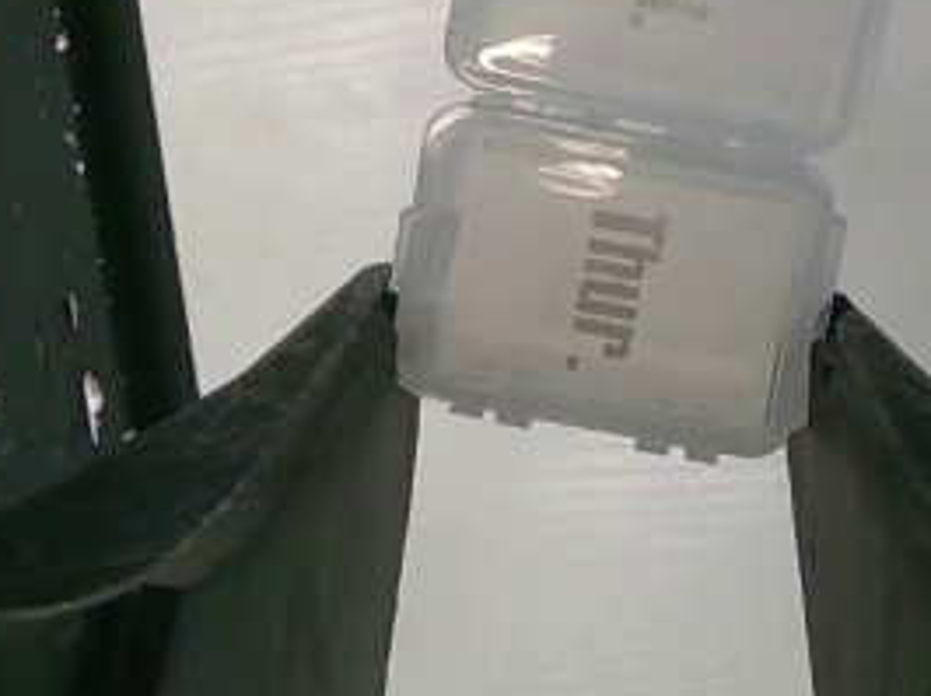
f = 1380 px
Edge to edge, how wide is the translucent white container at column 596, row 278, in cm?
2.8

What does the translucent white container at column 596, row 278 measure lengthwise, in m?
0.040

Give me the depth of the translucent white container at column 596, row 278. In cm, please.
12.8

